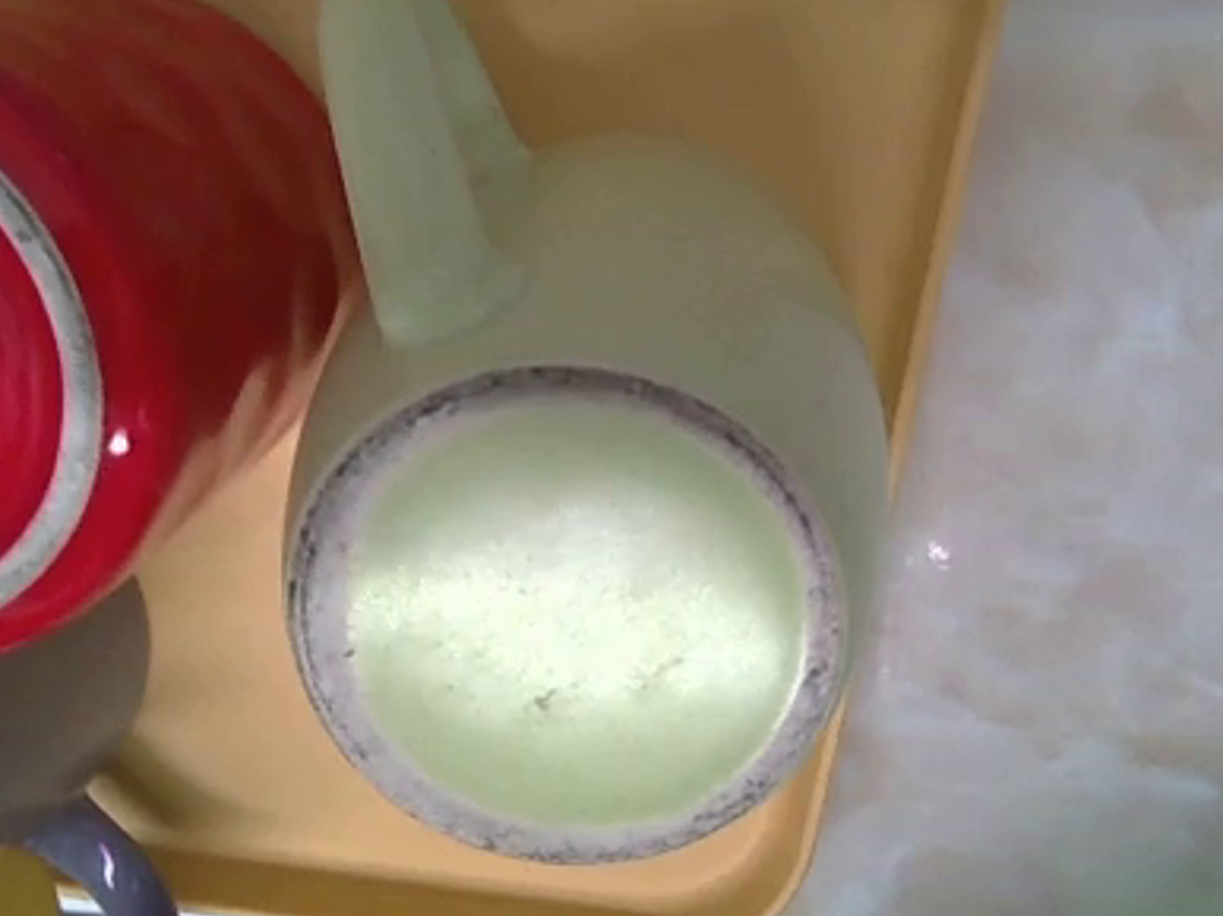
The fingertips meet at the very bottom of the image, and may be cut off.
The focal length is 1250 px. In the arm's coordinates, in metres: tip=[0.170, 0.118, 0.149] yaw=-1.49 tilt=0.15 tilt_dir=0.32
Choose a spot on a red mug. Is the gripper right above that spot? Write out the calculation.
Red mug: pixel (7, 238)
Where the gripper would land: (681, 685)
Error right in the picture ~ -0.072 m
Error up in the picture ~ 0.043 m
Picture right, in the arm's axes = (cos(yaw), sin(yaw)) = (cos(-1.49), sin(-1.49)) = (0.081, -0.997)
Picture up, in the arm's axes = (-sin(yaw), cos(yaw)) = (0.997, 0.081)
Move = error right * picture right + error up * picture up = -0.072 * (0.081, -0.997) + 0.043 * (0.997, 0.081) = (0.037, 0.075) m
New position = tip + move = (0.170, 0.118) + (0.037, 0.075) = (0.207, 0.193) m
Distance to move = sqrt(0.037**2 + 0.075**2) = 0.084 m
Lined up (within 0.02 m)? 0.084 >= 0.02, so no
